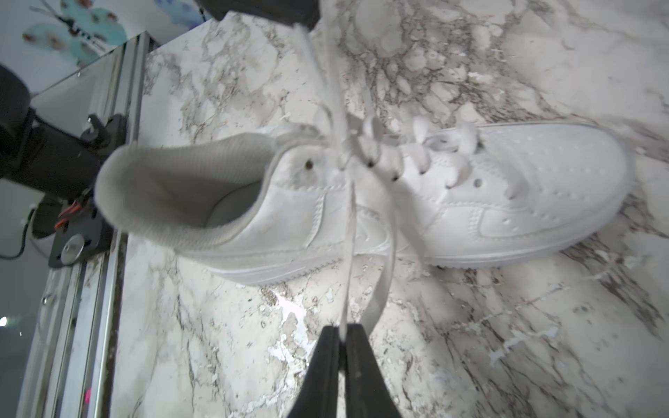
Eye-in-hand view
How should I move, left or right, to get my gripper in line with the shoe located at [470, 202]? right
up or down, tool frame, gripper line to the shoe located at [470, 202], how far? up 3.9 cm
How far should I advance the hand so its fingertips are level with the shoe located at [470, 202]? 4.0 cm
